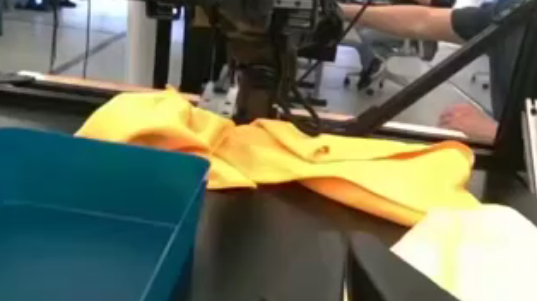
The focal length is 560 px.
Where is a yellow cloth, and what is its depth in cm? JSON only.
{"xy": [395, 178], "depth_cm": 65.3}
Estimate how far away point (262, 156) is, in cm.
64.7
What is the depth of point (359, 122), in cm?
80.2
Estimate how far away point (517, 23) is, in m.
0.740
